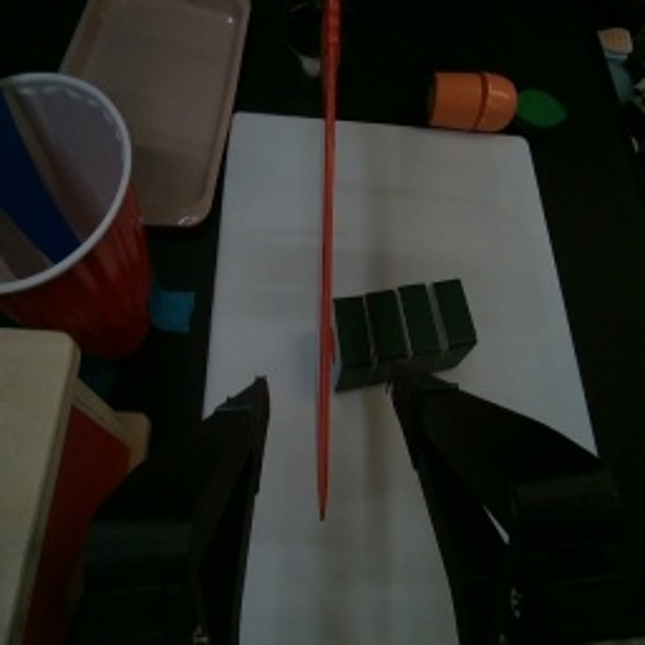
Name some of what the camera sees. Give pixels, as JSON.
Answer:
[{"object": "pink tray", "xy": [165, 102]}, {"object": "orange toy", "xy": [472, 97]}, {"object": "blade", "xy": [326, 379]}, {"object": "knife", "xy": [326, 263]}]

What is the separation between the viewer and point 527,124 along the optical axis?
1.213ft
